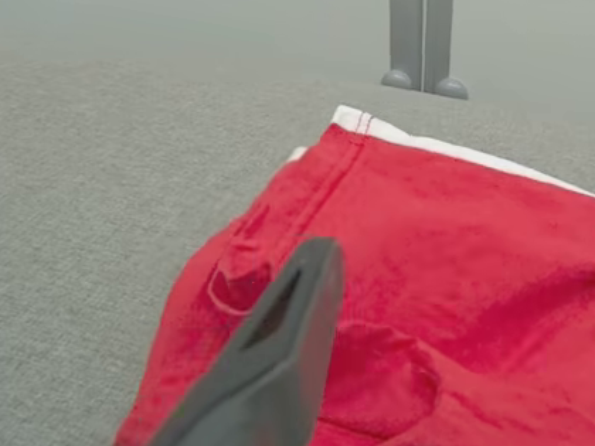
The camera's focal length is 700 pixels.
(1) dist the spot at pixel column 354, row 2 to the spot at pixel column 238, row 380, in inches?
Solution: 30.9
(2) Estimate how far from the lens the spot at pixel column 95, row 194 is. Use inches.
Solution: 14.7
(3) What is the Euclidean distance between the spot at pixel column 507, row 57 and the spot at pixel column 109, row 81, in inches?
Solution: 17.9
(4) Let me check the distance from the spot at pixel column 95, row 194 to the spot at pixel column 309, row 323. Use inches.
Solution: 11.7
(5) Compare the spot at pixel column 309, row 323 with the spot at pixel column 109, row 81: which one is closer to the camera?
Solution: spot at pixel column 309, row 323
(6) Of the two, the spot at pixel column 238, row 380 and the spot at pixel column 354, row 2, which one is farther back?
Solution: spot at pixel column 354, row 2
